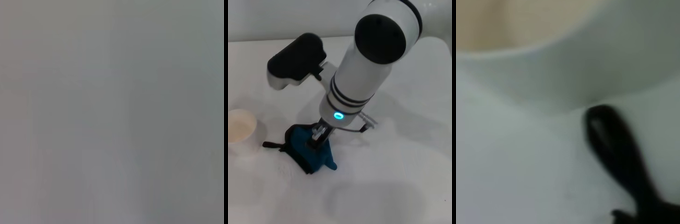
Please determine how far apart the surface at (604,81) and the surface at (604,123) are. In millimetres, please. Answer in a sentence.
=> The Euclidean distance from the surface at (604,81) to the surface at (604,123) measures 16 mm.
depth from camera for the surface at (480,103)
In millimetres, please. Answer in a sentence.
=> The distance between the lens and the surface at (480,103) is 246 mm.
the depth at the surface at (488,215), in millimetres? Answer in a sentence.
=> The camera's distance to the surface at (488,215) comes out to 234 mm.
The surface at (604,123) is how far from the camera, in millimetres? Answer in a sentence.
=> Looking through the camera, the surface at (604,123) is about 236 mm away.
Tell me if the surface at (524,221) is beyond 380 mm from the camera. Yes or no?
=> No.
